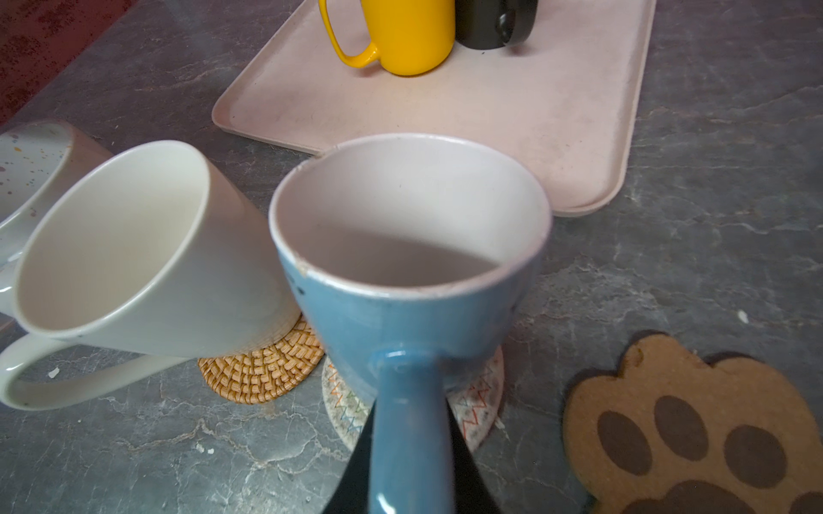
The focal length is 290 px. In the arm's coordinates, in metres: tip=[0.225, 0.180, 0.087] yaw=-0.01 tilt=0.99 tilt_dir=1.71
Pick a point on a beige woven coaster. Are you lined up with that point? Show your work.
Beige woven coaster: pixel (478, 407)
Where the gripper would land, going straight down: (434, 416)
Offset right in the picture ~ 0.024 m
Offset up in the picture ~ 0.003 m
Picture right, in the arm's axes = (cos(yaw), sin(yaw)) = (cos(-0.01), sin(-0.01)) = (1.000, -0.010)
Picture up, in the arm's axes = (-sin(yaw), cos(yaw)) = (0.010, 1.000)
Move = offset right * picture right + offset up * picture up = 0.024 * (1.000, -0.010) + 0.003 * (0.010, 1.000) = (0.024, 0.003) m
New position = tip + move = (0.225, 0.180) + (0.024, 0.003) = (0.249, 0.183) m
Length of the move = sqrt(0.024**2 + 0.003**2) = 0.024 m
Lined up (within 0.02 m)? 0.024 >= 0.02, so no
